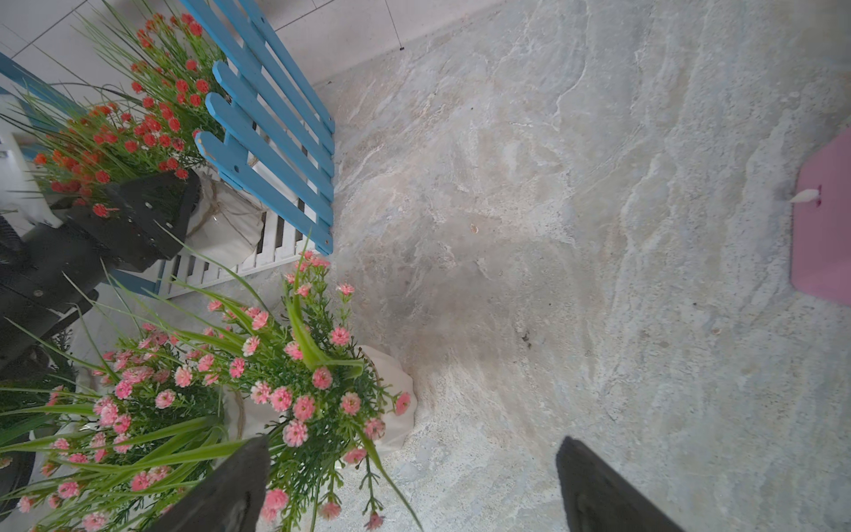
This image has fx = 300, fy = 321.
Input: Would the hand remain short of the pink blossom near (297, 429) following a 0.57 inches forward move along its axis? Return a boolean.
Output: true
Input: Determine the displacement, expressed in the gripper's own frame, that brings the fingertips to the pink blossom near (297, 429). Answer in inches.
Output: left: 2.2 inches, down: 1.3 inches, forward: 1.3 inches
